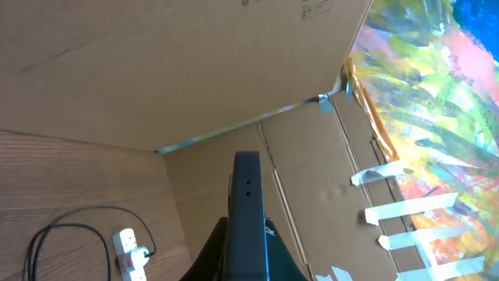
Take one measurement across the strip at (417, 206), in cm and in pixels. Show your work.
Physical size ≈ 33.6 cm
Edges: (365, 218), (455, 198)
Size in pixels = √((455 - 365)² + (218 - 198)²) = 92 px
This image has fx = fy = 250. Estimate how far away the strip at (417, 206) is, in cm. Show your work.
Depth = focal length · physical size / size in pixels = 250 · 33.6 / 92 = 91.3 cm
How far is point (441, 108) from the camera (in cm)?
97.8
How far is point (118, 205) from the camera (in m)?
0.728
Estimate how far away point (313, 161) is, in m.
1.007
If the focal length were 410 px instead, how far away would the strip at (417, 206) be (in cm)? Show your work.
Depth = focal length · physical size / size in pixels = 410 · 33.6 / 92 = 149.7 cm
